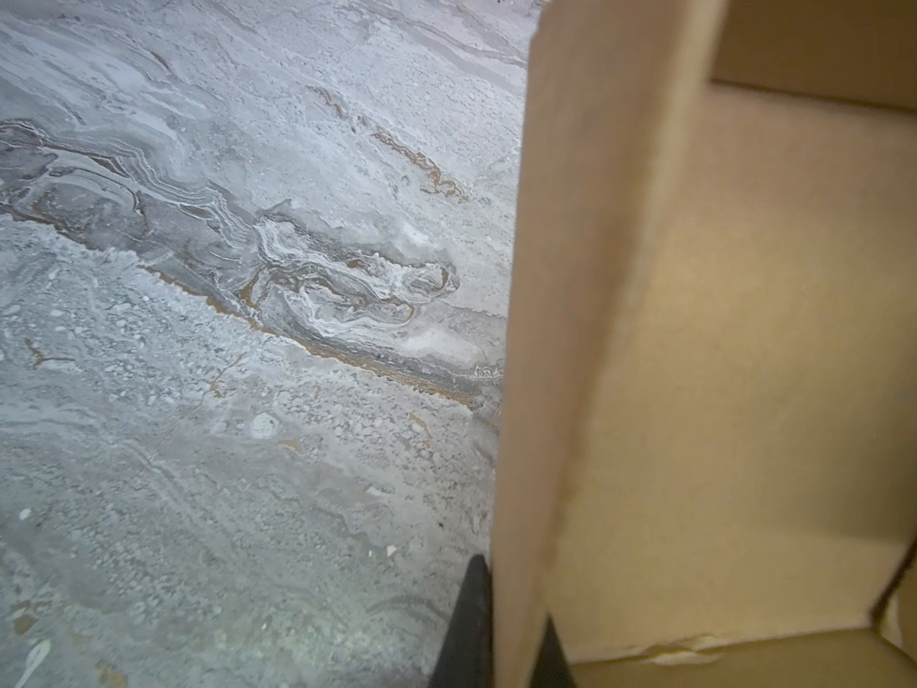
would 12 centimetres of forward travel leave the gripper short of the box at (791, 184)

no

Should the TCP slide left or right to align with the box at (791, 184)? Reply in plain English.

The lateral correction needed for the box at (791, 184) is to the right.

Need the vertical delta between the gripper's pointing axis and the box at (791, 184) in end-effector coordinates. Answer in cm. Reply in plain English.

On the wrist cam picture, the box at (791, 184) is away from where the fingers aim, vertically, by 7.7 centimetres up.

